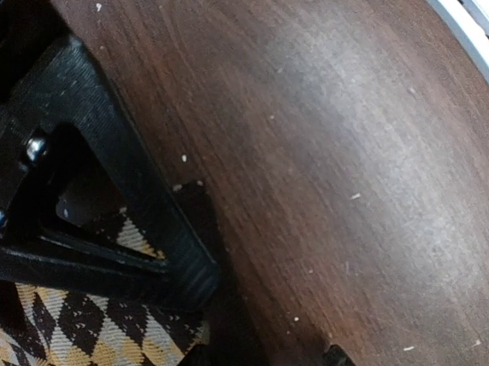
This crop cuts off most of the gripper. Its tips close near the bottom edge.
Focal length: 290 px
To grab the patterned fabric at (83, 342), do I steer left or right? Left
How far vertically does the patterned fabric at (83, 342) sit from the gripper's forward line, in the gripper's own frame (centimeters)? Down: 1.2 cm
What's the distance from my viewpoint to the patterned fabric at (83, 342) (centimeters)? 10.5 cm
